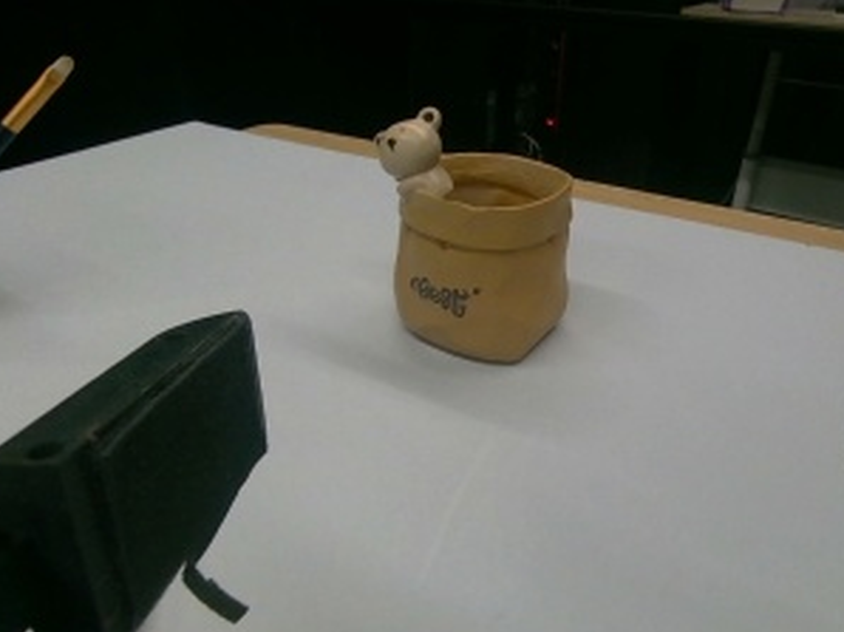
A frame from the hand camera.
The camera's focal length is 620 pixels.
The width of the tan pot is 3 inches.
